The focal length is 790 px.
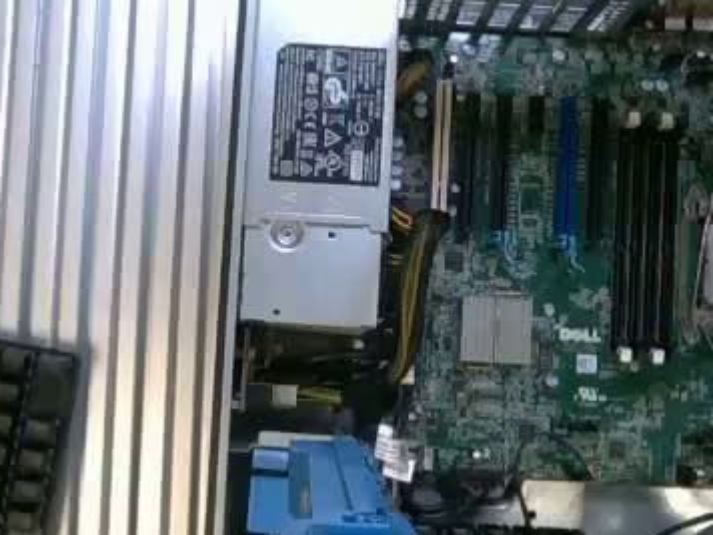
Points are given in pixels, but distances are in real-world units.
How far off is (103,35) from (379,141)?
0.268 metres

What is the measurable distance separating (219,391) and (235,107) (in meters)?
0.131

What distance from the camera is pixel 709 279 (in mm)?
514

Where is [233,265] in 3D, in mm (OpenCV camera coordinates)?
(-55, -1, 352)

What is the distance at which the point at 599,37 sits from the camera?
0.529 metres

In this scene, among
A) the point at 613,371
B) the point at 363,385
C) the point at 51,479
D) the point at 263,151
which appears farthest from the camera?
the point at 613,371

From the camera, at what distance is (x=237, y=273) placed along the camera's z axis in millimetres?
352

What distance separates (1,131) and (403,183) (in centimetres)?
27.2

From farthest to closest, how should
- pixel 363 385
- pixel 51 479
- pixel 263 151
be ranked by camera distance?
pixel 51 479 > pixel 363 385 > pixel 263 151

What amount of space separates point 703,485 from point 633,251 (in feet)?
0.501

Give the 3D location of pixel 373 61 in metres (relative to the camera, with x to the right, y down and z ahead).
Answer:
(0.007, -0.093, 0.369)

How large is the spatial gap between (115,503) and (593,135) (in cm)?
39.1

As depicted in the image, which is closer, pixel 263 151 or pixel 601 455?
pixel 263 151

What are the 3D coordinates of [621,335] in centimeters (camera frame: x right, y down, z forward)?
(16.6, 4.3, 50.6)

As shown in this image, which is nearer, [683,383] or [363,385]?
[363,385]

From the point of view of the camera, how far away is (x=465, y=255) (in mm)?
508

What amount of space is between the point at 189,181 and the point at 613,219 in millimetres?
276

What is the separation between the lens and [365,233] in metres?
0.360

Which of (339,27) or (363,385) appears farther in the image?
(363,385)

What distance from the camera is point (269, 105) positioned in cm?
36.3

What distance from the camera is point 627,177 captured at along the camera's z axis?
20.43 inches

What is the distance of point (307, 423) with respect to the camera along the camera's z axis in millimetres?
422

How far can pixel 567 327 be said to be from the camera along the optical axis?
0.507 m
